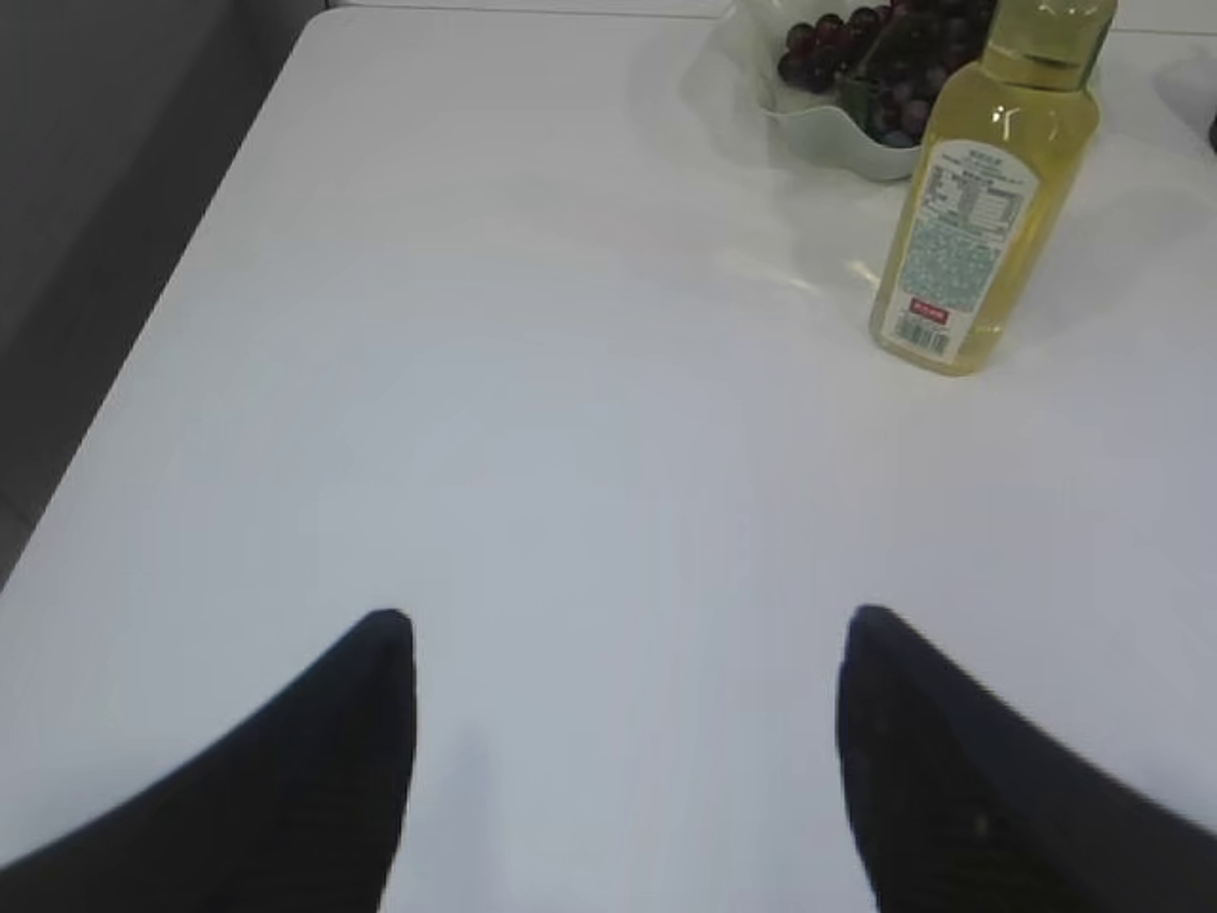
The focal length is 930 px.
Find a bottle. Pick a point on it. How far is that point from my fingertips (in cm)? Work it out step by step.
Where the fingertips would meet: at (626, 671), depth: about 12.0 cm
Bottle: at (1012, 128), depth: about 34.6 cm
Ahead = object depth - fingertip depth = 34.6 - 12.0 = 22.6 cm
Right of the fingertips: about 14.6 cm
Down from the fingertips: about -14.0 cm
Straight-line distance = sqrt(ahead^2 + right^2 + down^2) = sqrt(22.6^2 + 14.6^2 + (-14.0)^2) = 30.3 cm
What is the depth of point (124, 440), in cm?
43.5
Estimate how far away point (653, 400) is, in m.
0.44
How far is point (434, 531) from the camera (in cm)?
40.1
